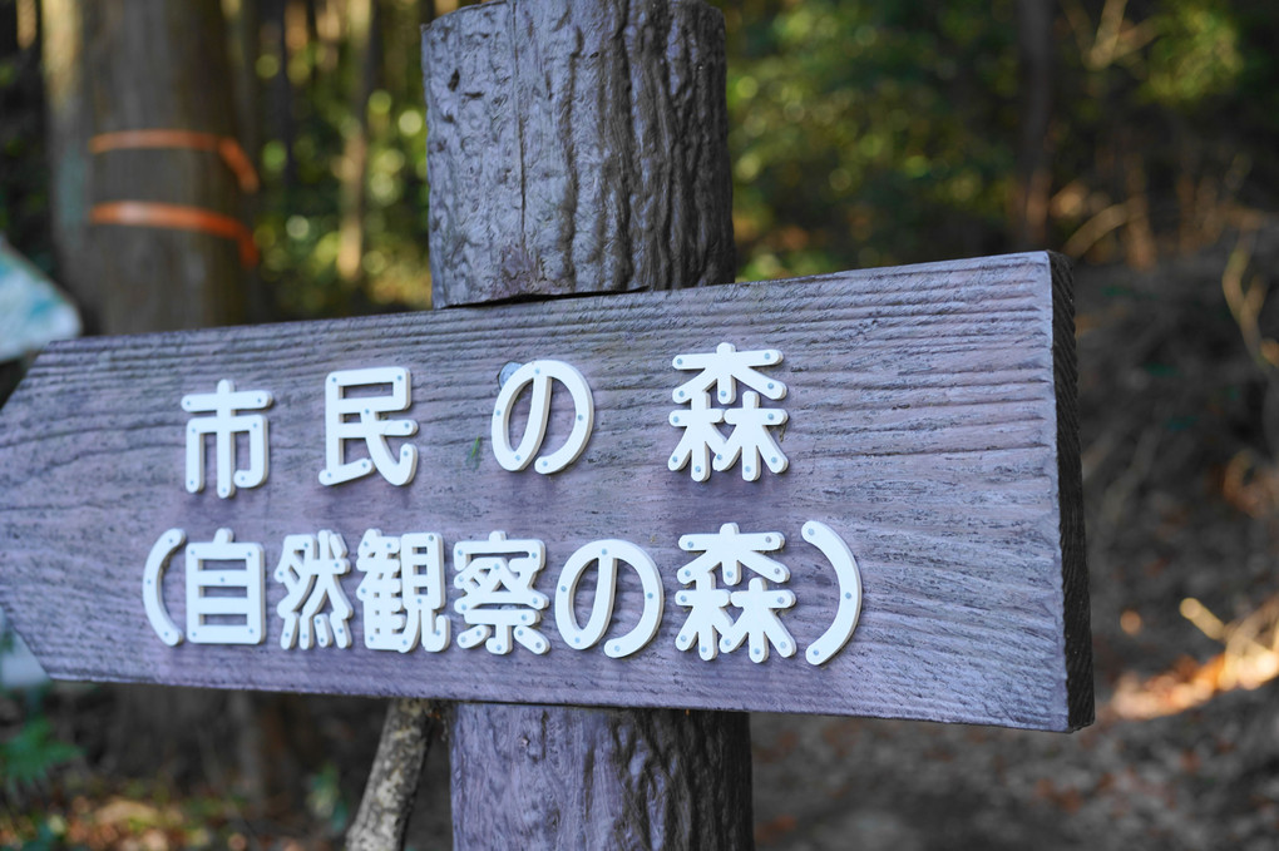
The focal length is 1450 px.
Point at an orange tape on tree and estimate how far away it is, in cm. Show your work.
Pixel: (177, 222)
Edge pixels: (94, 206), (252, 238)
Apparent span = √((252 − 94)² + (238 − 206)²) = 161 px
True span ≈ 26.0 cm
Depth = focal length × true span ÷ apparent span = 1450 × 26.0 ÷ 161 = 234.2 cm
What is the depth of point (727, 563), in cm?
104.3
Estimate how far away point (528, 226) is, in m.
1.159
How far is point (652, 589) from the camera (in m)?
1.060
